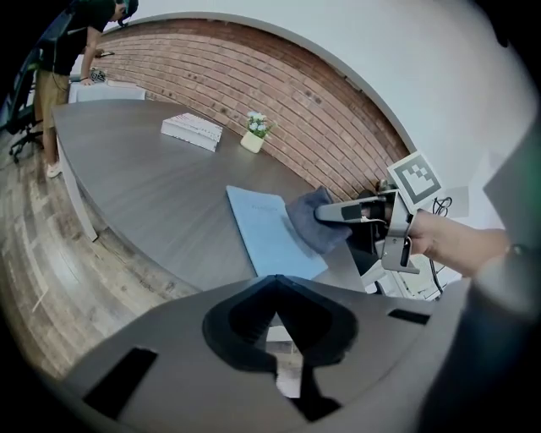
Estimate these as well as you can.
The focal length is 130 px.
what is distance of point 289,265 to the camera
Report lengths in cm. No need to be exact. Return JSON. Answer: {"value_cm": 19}
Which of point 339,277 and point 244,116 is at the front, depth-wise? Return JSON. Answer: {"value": "point 339,277"}
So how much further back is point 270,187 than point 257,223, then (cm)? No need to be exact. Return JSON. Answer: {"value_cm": 18}
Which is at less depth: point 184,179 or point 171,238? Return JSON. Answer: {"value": "point 171,238"}
